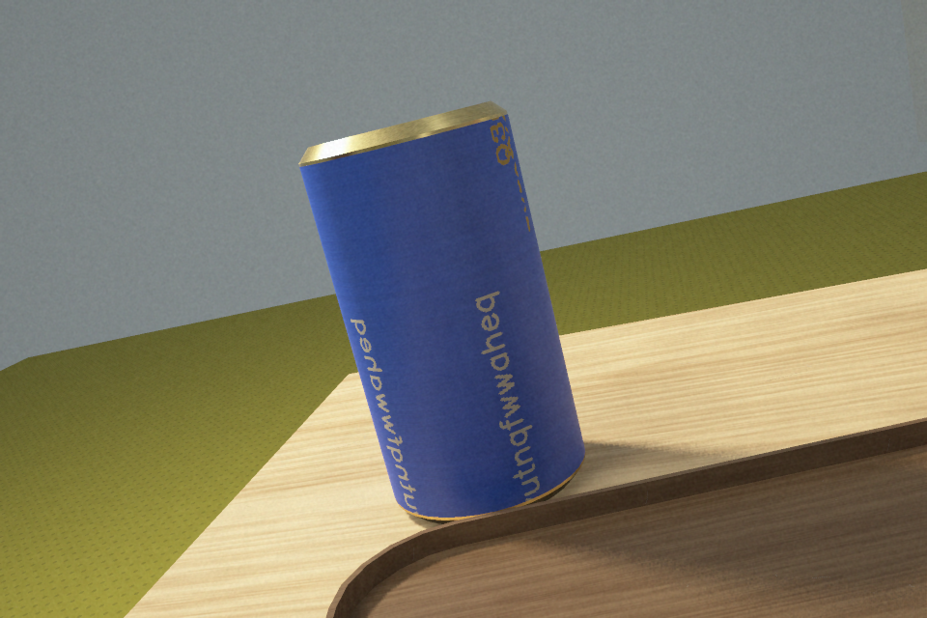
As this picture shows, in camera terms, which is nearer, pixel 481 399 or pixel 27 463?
pixel 481 399

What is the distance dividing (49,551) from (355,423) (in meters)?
2.295

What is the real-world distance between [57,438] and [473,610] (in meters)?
3.660

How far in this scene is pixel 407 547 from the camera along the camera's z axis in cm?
24.2

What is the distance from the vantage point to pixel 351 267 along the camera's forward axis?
0.818 ft

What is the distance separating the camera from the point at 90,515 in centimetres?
251.4

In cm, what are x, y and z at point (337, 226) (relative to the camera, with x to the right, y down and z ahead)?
(-3.6, -2.4, 24.7)

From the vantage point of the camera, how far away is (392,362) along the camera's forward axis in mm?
252

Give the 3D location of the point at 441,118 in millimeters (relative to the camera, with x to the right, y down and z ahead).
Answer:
(-6, -53, 237)

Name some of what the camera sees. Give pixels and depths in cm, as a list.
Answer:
- can (448, 312): 24.3 cm

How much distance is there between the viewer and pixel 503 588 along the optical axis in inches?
8.63

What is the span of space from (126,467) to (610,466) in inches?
113.39

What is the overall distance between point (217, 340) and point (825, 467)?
4622mm

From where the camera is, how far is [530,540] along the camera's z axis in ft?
0.785

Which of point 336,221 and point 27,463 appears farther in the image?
point 27,463

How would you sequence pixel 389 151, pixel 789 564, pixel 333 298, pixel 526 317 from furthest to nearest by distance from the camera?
pixel 333 298
pixel 526 317
pixel 389 151
pixel 789 564

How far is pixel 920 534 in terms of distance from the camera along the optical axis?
0.198 metres

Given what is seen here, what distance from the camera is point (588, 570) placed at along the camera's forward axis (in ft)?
0.714
